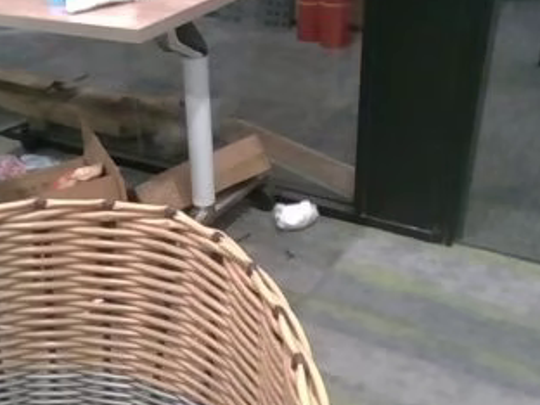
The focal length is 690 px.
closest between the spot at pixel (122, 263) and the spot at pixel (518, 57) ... the spot at pixel (122, 263)
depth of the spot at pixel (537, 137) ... 1.82 meters
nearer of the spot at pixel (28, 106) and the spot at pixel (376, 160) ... the spot at pixel (376, 160)
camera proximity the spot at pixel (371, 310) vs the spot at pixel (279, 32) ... the spot at pixel (371, 310)
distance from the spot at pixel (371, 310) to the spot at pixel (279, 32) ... 0.85 meters
